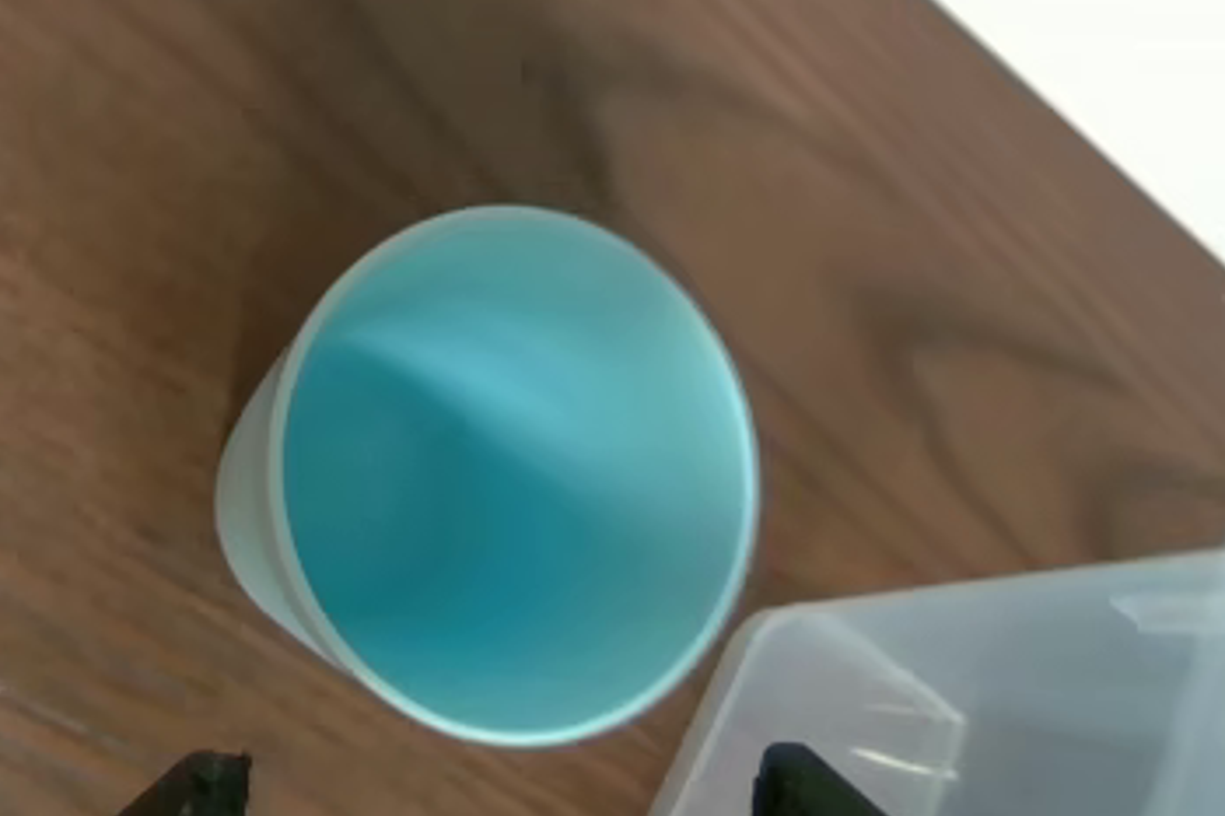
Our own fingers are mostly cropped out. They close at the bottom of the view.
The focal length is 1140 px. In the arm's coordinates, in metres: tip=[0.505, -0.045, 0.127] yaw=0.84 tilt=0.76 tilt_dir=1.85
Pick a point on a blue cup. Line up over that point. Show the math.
Blue cup: pixel (491, 474)
Spot straight below the gripper: (144, 685)
Offset right in the picture ≈ 0.067 m
Offset up in the picture ≈ 0.044 m
Picture right, in the arm's axes = (cos(yaw), sin(yaw)) = (cos(0.84), sin(0.84)) = (0.667, 0.745)
Picture up, in the arm's axes = (-sin(yaw), cos(yaw)) = (-0.745, 0.667)
Move = offset right * picture right + offset up * picture up = 0.067 * (0.667, 0.745) + 0.044 * (-0.745, 0.667) = (0.012, 0.079) m
New position = tip + move = (0.505, -0.045) + (0.012, 0.079) = (0.517, 0.034) m
Length of the move = sqrt(0.012^2 + 0.079^2) = 0.080 m
Already lined up (within 0.02 m)? 0.080 >= 0.02, so no
